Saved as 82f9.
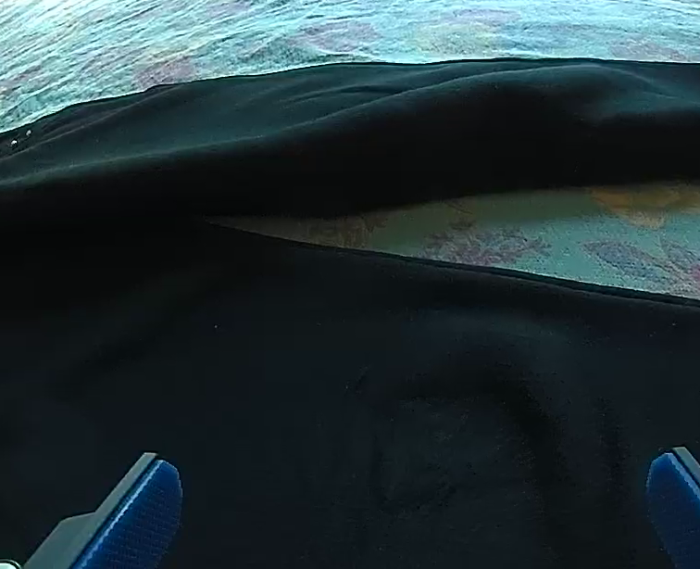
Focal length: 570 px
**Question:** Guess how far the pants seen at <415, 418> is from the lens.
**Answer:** ~0.199 meters.

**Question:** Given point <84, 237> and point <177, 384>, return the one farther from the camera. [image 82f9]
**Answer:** Point <84, 237>.

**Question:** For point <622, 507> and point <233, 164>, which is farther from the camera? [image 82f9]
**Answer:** Point <233, 164>.

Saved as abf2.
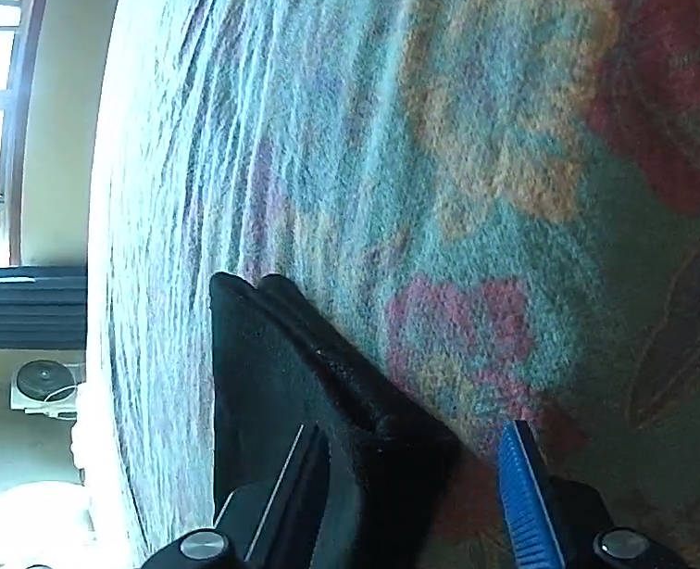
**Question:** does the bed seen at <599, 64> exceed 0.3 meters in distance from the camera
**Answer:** No.

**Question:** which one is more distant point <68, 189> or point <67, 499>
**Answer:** Point <68, 189>.

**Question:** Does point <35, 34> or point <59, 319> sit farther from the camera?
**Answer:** Point <59, 319>.

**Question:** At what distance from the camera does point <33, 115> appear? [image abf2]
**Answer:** ~2.685 meters.

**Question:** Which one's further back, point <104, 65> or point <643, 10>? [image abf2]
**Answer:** Point <104, 65>.

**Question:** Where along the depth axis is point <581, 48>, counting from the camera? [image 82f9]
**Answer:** ~0.387 meters.

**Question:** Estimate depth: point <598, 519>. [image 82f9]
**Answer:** ~0.161 meters.

